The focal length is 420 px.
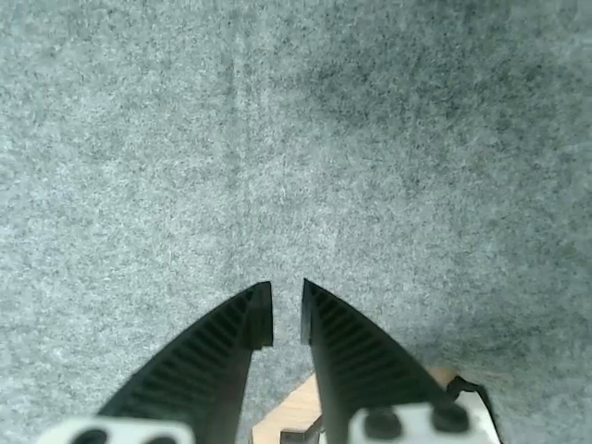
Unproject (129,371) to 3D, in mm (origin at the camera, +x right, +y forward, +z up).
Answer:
(-96, 243, -85)

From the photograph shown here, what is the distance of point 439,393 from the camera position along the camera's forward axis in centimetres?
8.7

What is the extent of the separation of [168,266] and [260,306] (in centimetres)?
11.3

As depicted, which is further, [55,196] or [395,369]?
[55,196]

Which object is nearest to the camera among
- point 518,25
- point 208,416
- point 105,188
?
point 208,416

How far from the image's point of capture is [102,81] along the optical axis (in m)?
0.188

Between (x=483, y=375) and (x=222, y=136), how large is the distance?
0.188 metres

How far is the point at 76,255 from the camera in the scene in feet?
0.714

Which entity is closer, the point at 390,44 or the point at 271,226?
the point at 390,44

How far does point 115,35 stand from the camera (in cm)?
18.1

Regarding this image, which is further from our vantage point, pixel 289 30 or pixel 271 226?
pixel 271 226

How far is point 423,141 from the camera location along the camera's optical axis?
195 mm

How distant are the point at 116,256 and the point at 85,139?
61 millimetres

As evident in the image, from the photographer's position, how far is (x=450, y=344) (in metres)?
0.225

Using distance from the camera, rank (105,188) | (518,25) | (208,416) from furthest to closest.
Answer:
(105,188)
(518,25)
(208,416)

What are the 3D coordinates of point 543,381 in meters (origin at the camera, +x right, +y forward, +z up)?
(0.135, 0.226, -0.085)

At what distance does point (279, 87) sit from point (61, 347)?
7.39 inches

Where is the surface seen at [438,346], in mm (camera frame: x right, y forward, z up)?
(78, 226, -66)

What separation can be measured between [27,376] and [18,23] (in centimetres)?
19.0

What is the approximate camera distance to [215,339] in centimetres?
10.3

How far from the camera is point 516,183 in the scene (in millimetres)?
202

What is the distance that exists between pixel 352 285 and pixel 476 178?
80 millimetres

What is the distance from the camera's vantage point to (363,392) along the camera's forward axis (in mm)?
88
